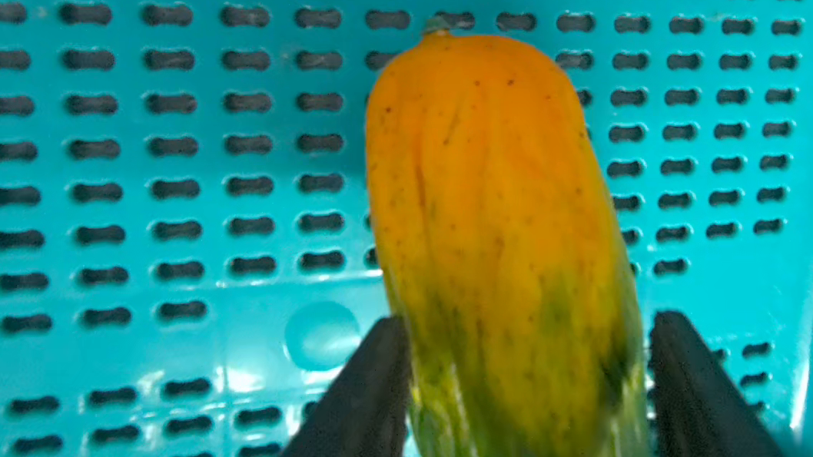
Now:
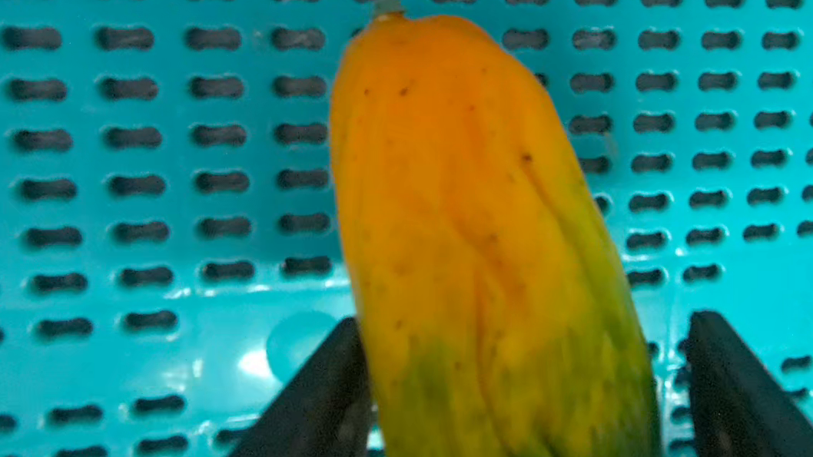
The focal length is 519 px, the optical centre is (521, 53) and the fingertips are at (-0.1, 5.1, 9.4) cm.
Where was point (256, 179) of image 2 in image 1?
[280, 183]
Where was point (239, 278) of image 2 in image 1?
[262, 271]
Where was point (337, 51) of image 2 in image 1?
[356, 70]
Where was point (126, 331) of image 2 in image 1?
[160, 319]
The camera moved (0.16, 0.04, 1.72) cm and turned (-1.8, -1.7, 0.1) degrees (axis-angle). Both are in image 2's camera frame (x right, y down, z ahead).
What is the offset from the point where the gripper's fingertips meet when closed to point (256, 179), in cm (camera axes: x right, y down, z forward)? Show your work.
In image 1: (280, 183)
Lens distortion: small
With the camera's turn undone = (280, 183) rotated by (1.8, 1.7, -0.1) degrees = (300, 165)
Disparity in x = 300 − 256 = 44 px
Pixels from centre = 300 − 521 = -221 px
Depth = (focal length × move right − pixels from centre × move ahead) / disparity = (519 × 0.16 − (-221) × 1.72) / 44 = (83.04 − (-380.12)) / 44 = 463.16 / 44 = 10.5 cm
Right of the camera ≈ -5.4 cm
Down from the camera ≈ 2.4 cm
From the fingertips = (right, down, depth) − fingertips = (-5.4, 2.4, 10.5) − (-0.1, 5.1, 9.4) = (-5.3, -2.7, 1.1) cm
Between the fingers? no
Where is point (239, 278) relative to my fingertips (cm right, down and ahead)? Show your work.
In image 1: (262, 271)
Lens distortion: small
With the camera's turn undone = (262, 271) rotated by (1.8, 1.7, -0.1) degrees = (284, 250)
Disparity in x = 284 − 239 = 45 px
Pixels from centre = 284 − 521 = -237 px
Depth = (focal length × move right − pixels from centre × move ahead) / disparity = (519 × 0.16 − (-237) × 1.72) / 45 = (83.04 − (-407.64)) / 45 = 490.68 / 45 = 10.9 cm
Right of the camera ≈ -5.9 cm
Down from the camera ≈ 4.4 cm
From the fingertips = (right, down, depth) − fingertips = (-5.9, 4.4, 10.9) − (-0.1, 5.1, 9.4) = (-5.8, -0.7, 1.5) cm
Between the fingers? no
